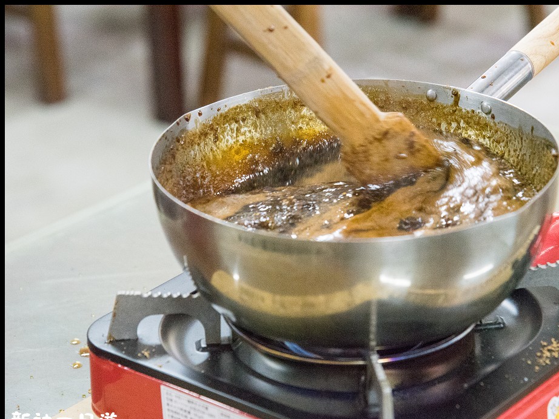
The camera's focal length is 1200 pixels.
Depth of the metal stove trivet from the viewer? 23.7 inches from the camera.
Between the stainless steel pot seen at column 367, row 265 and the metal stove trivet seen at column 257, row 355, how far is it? About 4.2 inches.
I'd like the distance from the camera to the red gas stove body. Maybe 22.7 inches.
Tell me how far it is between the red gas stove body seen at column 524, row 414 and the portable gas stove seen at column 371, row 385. Around 3.0 inches, point to point.
